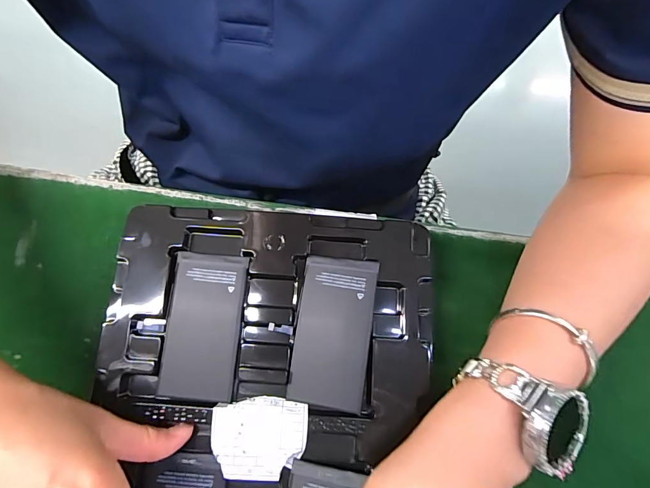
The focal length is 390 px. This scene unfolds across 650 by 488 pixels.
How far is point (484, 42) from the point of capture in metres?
0.20

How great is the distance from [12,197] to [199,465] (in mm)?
260

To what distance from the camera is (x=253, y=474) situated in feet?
0.77

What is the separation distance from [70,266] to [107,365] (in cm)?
9.8

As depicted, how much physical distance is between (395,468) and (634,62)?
9.37 inches

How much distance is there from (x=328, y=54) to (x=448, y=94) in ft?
0.29

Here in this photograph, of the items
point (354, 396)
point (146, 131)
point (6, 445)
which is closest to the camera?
point (6, 445)

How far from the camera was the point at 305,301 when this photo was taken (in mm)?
266

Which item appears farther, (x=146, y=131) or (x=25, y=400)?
(x=146, y=131)

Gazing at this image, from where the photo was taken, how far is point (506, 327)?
0.783 feet

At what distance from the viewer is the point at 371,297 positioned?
26.0cm

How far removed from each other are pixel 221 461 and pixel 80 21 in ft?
0.97

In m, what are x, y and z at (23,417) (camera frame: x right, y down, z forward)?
(-0.142, 0.082, 0.176)

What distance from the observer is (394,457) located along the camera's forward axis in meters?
0.21

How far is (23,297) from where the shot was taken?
284 mm

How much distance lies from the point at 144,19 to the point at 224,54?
4.9 cm

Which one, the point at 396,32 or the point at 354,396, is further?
the point at 354,396

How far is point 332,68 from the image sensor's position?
0.642 ft

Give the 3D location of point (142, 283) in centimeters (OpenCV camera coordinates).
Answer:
(-12.5, 2.8, 25.9)

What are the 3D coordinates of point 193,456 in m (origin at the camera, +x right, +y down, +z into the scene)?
(-0.083, 0.133, 0.237)

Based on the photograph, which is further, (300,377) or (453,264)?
(453,264)

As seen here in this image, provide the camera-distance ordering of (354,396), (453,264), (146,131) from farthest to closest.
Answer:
1. (146,131)
2. (453,264)
3. (354,396)

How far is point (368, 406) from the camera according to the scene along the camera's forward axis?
250mm
